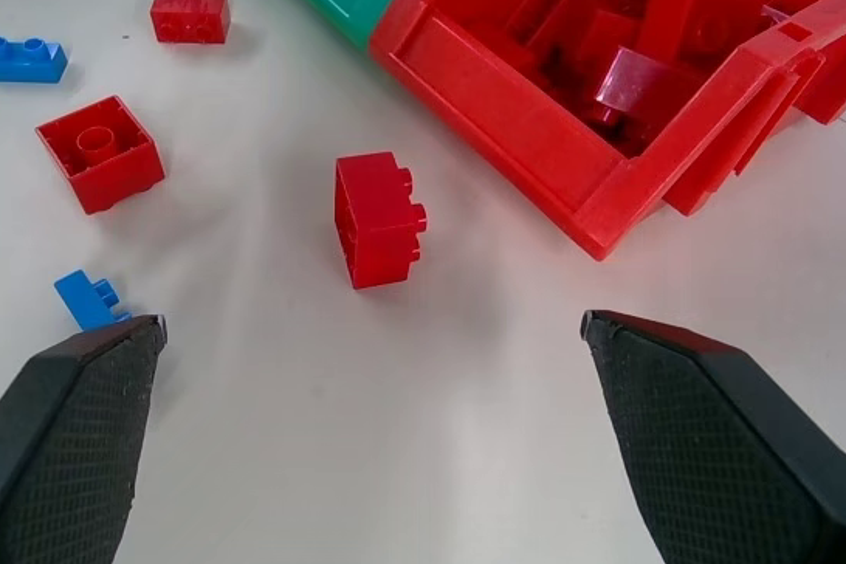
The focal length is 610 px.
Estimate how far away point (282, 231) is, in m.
0.222
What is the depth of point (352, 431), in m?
0.181
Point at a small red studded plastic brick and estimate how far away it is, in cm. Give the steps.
Pixel: (188, 16)
Opposite edges: (151, 15), (228, 15)
Span in the image = 228 - 151 = 77 px
Physical span ~ 3.3 cm
Depth = focal length * physical span / span in the image = 610 * 3.3 / 77 = 26.1 cm
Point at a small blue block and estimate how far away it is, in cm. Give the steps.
Pixel: (33, 59)
Opposite edges: (21, 80), (23, 43)
Span in the image = sqrt((23 - 21)**2 + (80 - 43)**2) = 37 px
Physical span ~ 1.5 cm
Depth = focal length * physical span / span in the image = 610 * 1.5 / 37 = 24.7 cm
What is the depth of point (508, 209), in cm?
22.6
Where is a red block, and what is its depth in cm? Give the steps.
Pixel: (101, 147)
Opposite edges: (82, 110), (126, 198)
Span in the image = sqrt((126 - 82)**2 + (198 - 110)**2) = 98 px
Physical span ~ 3.4 cm
Depth = focal length * physical span / span in the image = 610 * 3.4 / 98 = 21.2 cm
